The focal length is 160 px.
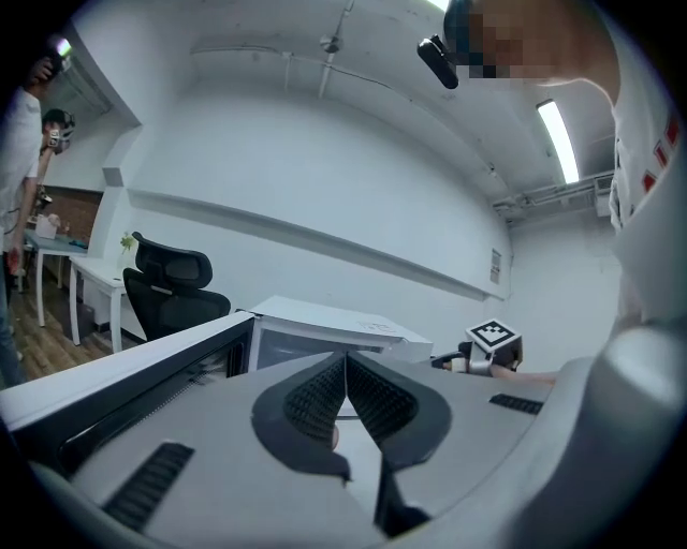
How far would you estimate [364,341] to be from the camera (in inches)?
13.78

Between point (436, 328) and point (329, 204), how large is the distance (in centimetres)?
189.4

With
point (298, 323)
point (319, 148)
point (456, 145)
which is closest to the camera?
point (298, 323)

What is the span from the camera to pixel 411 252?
61.04 inches

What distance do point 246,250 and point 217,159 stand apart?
2.889ft

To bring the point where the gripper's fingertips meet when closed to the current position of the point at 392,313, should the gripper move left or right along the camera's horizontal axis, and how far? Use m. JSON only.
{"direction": "right", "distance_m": 0.503}

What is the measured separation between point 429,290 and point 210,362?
6.613ft

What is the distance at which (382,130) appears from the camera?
148.9 centimetres

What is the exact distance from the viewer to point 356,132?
1.395 m

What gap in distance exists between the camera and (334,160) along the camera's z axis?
52.27 inches

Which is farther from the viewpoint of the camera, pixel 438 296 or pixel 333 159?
pixel 438 296

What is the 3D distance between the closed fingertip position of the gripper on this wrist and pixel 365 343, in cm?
26.7

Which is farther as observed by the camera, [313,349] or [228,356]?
[313,349]

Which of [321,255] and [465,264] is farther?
[465,264]

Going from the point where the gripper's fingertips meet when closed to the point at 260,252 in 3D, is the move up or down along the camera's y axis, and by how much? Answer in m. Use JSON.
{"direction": "up", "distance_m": 0.233}

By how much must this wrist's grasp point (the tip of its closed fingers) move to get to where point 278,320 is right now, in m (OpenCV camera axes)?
(-0.140, 0.041, 0.199)

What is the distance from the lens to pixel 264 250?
4.211 ft

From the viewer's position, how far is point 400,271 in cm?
167.0

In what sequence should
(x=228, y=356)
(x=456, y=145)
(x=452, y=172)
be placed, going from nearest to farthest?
(x=228, y=356) < (x=456, y=145) < (x=452, y=172)

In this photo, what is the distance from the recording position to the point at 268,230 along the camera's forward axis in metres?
1.291

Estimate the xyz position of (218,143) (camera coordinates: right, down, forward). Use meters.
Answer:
(-1.139, -1.193, 1.008)

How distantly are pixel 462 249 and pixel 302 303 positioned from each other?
2124 mm

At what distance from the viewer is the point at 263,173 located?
1152mm

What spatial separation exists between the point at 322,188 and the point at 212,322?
54.03 inches

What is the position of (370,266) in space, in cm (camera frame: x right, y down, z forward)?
(26.5, -7.2, 157.1)

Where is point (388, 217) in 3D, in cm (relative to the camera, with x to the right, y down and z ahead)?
(42.4, -54.5, 147.8)

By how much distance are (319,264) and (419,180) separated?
147.1 cm
